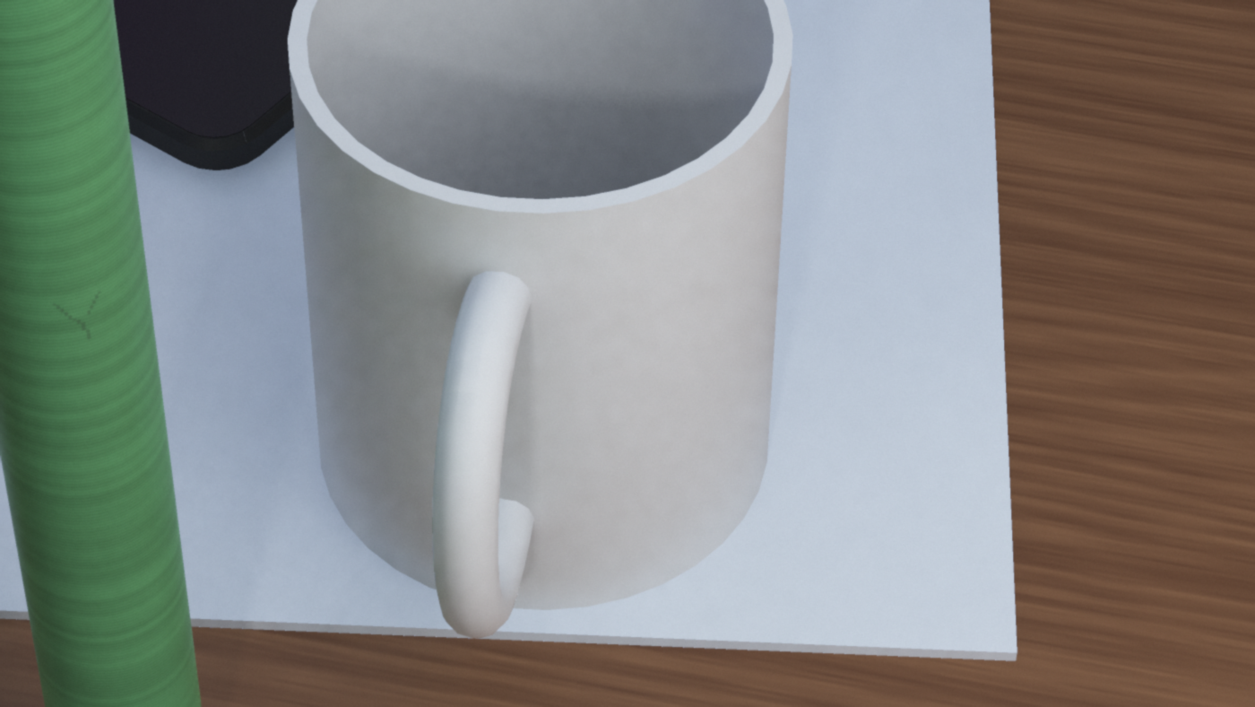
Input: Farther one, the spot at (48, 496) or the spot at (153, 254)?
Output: the spot at (153, 254)
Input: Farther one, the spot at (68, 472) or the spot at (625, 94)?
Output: the spot at (625, 94)
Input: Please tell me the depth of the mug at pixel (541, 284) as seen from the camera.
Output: about 532 millimeters
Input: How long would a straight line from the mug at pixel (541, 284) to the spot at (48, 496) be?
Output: about 84 millimeters
